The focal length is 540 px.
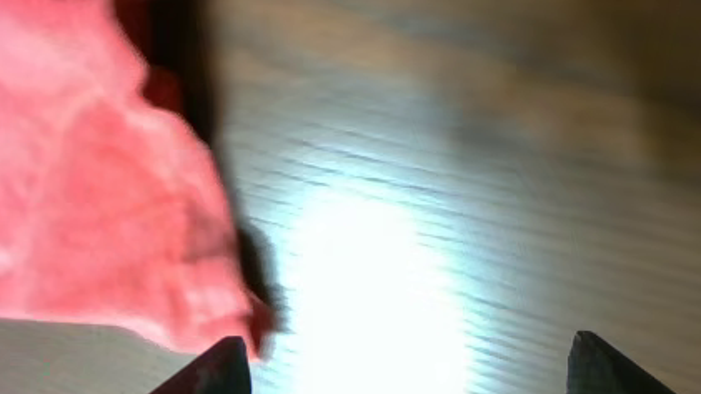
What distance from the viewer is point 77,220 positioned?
0.600 feet

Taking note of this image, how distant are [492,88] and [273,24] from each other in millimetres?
61

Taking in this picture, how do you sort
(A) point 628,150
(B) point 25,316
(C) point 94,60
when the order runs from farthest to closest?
(B) point 25,316, (C) point 94,60, (A) point 628,150

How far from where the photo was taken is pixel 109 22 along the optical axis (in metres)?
0.146

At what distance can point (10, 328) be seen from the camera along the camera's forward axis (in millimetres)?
218

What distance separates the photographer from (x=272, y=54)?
0.149m

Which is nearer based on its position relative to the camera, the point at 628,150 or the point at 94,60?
the point at 628,150

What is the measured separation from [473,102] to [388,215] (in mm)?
39

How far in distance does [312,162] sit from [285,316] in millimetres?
52

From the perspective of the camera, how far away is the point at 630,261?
13.2cm

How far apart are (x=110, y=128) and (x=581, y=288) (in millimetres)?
143

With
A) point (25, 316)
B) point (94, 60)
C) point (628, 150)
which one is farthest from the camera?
point (25, 316)

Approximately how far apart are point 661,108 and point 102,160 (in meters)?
0.158

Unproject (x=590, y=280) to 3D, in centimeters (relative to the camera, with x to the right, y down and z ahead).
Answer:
(6.3, 2.2, 13.7)

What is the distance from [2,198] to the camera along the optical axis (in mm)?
192

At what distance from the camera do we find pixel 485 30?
0.128 m

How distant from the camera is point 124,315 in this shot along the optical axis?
185mm

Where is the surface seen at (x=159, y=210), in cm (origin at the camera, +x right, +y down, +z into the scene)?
(-5.8, 0.4, 17.3)

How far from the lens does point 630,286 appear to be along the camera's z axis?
134mm

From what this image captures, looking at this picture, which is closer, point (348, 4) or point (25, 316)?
point (348, 4)

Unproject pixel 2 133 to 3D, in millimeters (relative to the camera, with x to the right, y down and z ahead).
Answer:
(-110, -20, 183)

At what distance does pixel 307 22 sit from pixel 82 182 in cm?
9.0
